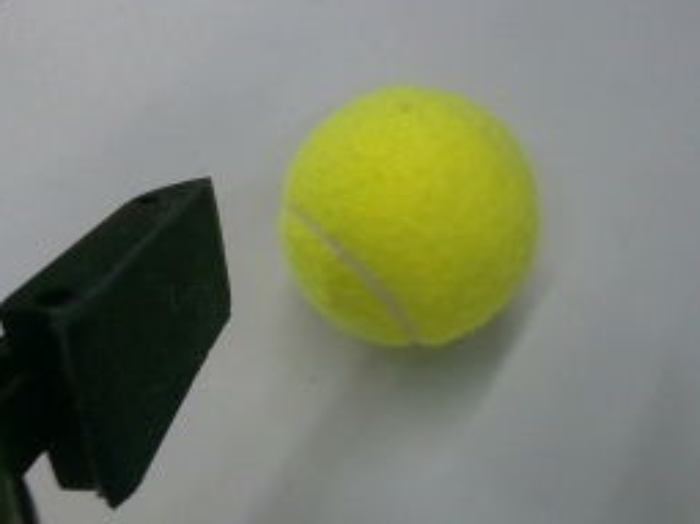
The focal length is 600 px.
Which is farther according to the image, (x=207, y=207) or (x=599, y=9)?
(x=599, y=9)

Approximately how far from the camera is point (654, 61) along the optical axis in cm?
22.7

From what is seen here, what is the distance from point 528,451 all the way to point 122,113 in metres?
0.173

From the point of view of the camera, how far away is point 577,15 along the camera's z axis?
0.786ft

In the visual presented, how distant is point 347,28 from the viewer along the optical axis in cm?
23.6

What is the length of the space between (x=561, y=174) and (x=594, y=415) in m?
0.086

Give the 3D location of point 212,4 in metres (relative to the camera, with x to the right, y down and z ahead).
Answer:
(-0.052, -0.101, 0.242)

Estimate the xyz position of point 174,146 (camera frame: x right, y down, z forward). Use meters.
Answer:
(-0.057, -0.039, 0.210)

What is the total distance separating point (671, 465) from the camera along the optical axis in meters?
0.157

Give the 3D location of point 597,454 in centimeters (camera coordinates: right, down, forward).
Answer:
(7.0, 5.4, 16.0)

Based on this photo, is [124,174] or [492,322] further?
[124,174]

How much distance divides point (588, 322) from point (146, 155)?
0.504 feet

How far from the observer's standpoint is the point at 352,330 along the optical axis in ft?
0.485

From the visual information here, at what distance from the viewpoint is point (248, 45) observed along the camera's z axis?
23.2cm

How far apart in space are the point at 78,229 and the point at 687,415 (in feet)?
0.632

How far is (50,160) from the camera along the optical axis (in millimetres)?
208

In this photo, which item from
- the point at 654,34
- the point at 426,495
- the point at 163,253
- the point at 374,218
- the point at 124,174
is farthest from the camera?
the point at 654,34

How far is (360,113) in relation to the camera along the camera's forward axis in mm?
137

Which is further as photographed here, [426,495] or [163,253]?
[426,495]

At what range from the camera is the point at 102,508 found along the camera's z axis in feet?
0.521

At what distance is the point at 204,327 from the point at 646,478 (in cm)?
13.1

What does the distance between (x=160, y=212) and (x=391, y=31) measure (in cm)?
17.4

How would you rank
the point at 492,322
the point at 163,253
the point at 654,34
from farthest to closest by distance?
the point at 654,34
the point at 492,322
the point at 163,253
